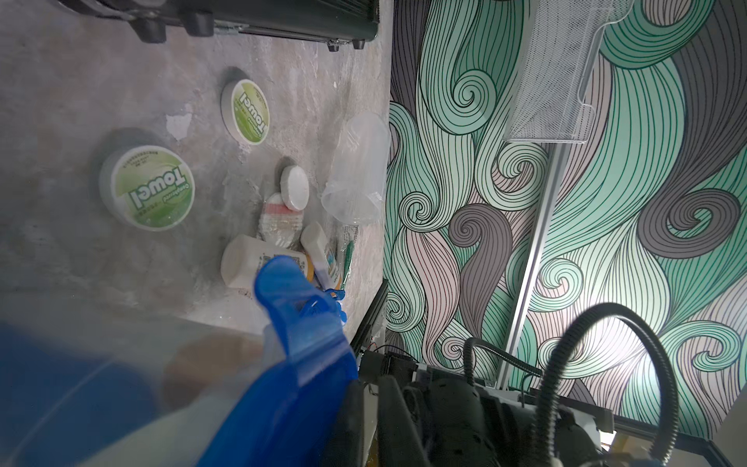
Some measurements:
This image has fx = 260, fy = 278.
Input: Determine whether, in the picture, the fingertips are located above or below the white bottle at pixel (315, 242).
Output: Below.
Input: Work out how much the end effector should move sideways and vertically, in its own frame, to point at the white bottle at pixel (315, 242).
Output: 6 centimetres to the left / 6 centimetres down.
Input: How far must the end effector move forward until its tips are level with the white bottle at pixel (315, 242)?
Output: 22 centimetres.
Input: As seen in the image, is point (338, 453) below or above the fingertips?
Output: Below.
